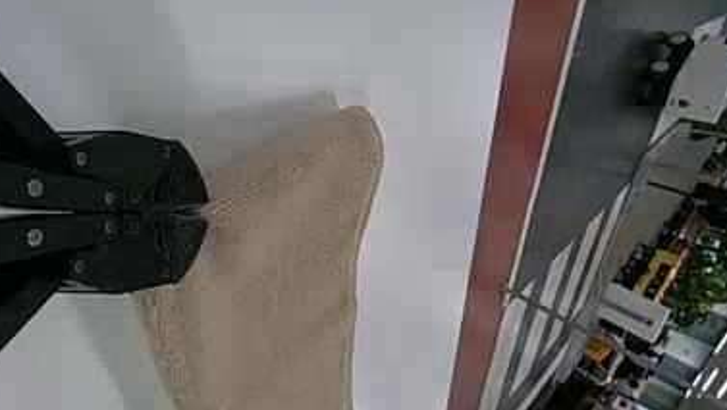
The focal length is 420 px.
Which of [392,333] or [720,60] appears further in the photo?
[720,60]

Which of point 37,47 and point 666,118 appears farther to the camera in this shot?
point 666,118

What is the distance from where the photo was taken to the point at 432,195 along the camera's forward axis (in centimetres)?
45.3

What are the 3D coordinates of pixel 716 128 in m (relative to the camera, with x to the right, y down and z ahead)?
(5.756, -1.260, 7.010)

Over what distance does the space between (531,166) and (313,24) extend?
2.939 metres

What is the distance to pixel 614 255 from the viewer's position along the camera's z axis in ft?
22.768

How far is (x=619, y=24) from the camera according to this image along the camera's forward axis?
10.509 ft

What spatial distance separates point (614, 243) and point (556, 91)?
15.753ft

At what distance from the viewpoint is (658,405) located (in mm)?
9633

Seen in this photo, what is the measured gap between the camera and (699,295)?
8.450 metres

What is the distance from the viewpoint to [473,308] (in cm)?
319.3

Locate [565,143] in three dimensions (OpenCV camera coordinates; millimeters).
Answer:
(1583, -484, 3331)

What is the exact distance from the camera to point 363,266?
0.413 metres

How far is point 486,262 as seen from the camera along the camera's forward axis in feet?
9.976

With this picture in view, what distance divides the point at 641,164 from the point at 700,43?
7.187 feet

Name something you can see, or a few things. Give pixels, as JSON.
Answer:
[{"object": "brown towel", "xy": [274, 262]}]

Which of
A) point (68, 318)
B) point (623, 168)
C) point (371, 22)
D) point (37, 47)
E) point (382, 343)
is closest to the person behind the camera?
point (37, 47)

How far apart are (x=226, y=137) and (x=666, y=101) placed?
5.132 metres
